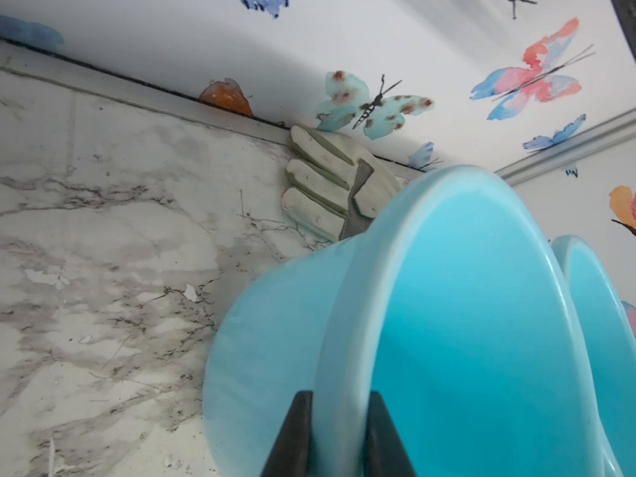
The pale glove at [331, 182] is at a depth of 362 mm.
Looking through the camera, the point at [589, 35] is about 295 mm away.
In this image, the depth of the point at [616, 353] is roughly 312 mm.
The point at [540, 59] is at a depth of 320 mm.
